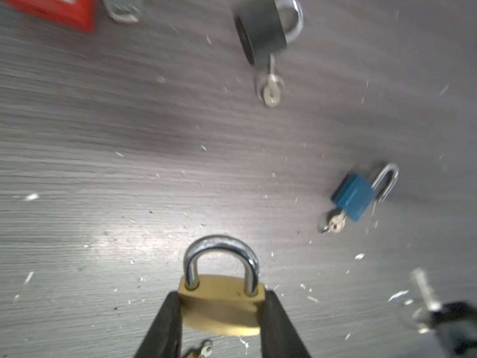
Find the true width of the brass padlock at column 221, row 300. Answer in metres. 0.034 metres
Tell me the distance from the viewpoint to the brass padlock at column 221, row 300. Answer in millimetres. 84 millimetres
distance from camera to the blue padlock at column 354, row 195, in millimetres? 212 millimetres
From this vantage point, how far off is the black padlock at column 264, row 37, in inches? 6.0 inches
